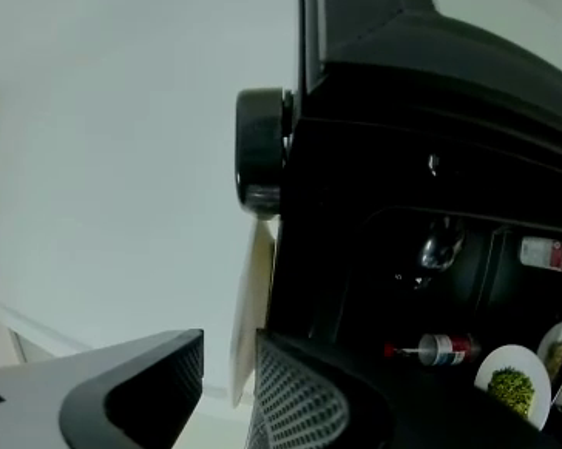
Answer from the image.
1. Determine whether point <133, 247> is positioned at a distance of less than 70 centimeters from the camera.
yes
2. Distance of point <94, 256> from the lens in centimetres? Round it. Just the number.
48
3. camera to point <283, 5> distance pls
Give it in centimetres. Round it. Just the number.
36
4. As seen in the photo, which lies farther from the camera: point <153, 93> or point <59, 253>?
point <59, 253>
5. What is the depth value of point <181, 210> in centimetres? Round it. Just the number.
45
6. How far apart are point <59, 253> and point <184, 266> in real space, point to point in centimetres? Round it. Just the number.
42
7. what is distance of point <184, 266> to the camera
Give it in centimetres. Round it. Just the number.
48
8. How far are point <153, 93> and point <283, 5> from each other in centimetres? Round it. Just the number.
32
